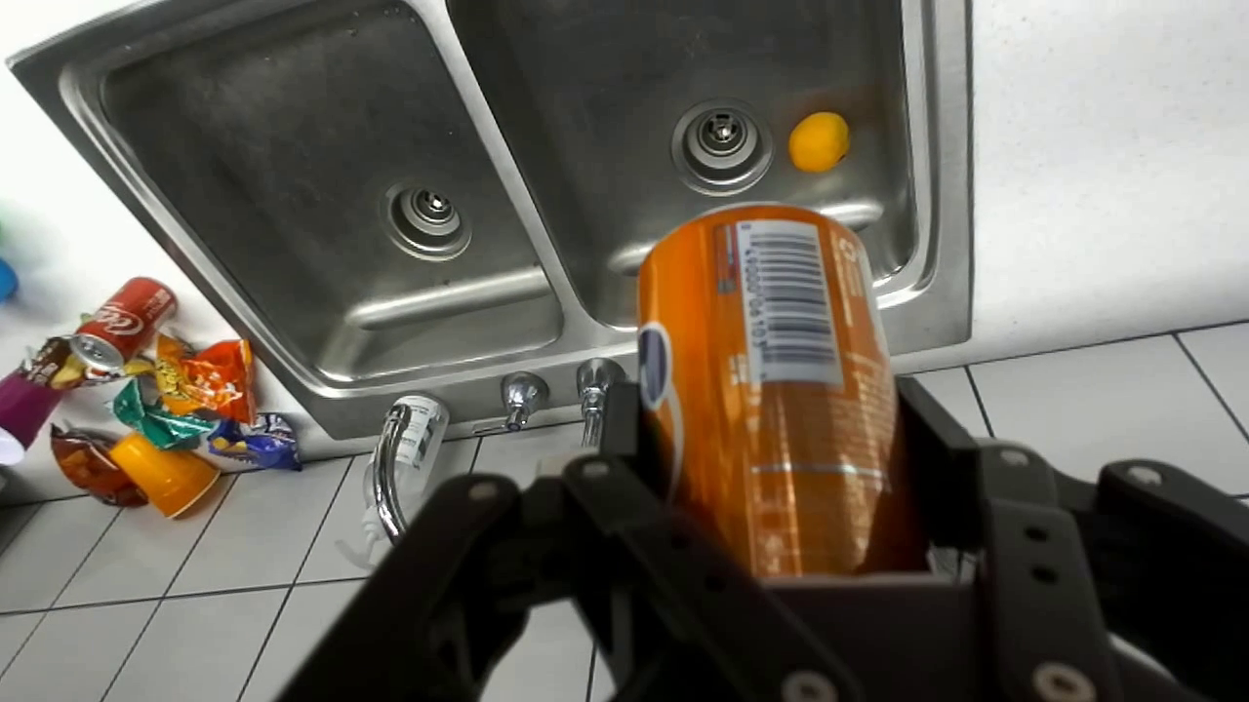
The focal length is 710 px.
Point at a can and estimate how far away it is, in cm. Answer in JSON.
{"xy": [769, 396], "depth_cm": 13.5}
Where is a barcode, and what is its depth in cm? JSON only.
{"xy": [791, 339], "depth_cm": 14.0}
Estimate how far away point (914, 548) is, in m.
0.129
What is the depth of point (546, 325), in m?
0.872
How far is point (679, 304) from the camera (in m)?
0.153
